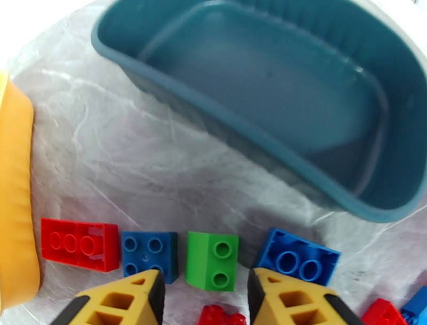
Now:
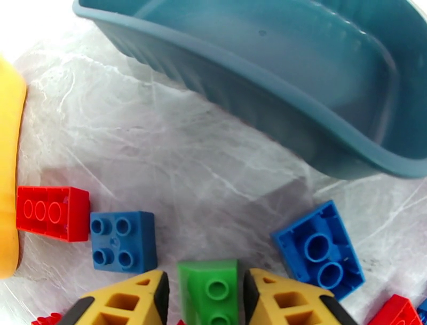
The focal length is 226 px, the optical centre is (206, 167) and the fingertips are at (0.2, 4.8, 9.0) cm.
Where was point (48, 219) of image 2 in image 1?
[80, 251]
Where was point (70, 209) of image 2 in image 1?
[105, 244]
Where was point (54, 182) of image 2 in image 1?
[76, 212]
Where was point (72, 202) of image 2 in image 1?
[106, 238]
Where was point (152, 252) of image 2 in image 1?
[175, 268]
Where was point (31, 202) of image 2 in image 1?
[59, 235]
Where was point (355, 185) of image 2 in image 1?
[345, 213]
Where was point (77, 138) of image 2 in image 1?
[98, 172]
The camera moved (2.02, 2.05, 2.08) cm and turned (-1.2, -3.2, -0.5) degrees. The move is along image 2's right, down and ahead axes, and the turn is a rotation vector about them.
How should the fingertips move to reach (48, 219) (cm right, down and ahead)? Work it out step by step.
In image 1: (80, 251)
Lens distortion: too large to triangulate
Depth ≈ 11.2 cm
Right of the camera ≈ -10.1 cm
Down from the camera ≈ 3.3 cm
Offset = (right, down, depth) - fingertips = (-10.1, 3.3, 11.2) - (0.2, 4.8, 9.0) = (-10.3, -1.5, 2.2) cm
If I closed now, would that point be between the fingertips? no
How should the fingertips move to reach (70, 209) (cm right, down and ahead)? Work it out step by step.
In image 1: (105, 244)
Lens distortion: too large to triangulate
Depth ≈ 10.6 cm
Right of the camera ≈ -7.6 cm
Down from the camera ≈ 2.3 cm
Offset = (right, down, depth) - fingertips = (-7.6, 2.3, 10.6) - (0.2, 4.8, 9.0) = (-7.8, -2.5, 1.6) cm
If I closed now, would that point be between the fingertips? no
